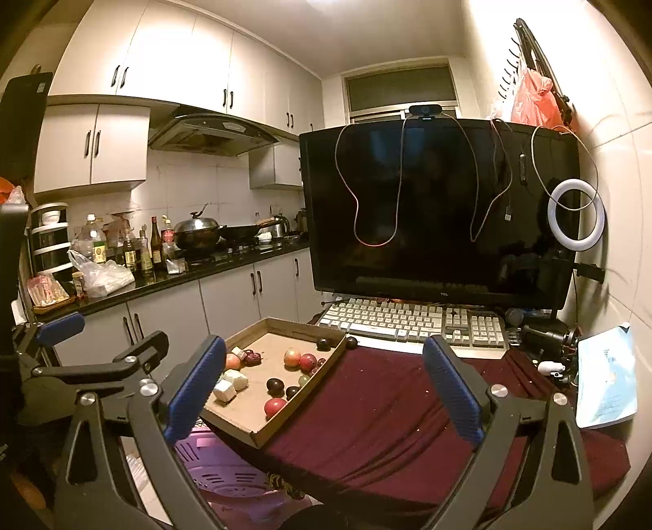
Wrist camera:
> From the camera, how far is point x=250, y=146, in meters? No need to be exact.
1.6
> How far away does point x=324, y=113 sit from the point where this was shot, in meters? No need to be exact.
2.3
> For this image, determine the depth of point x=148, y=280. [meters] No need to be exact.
0.9
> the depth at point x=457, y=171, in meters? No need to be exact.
0.5
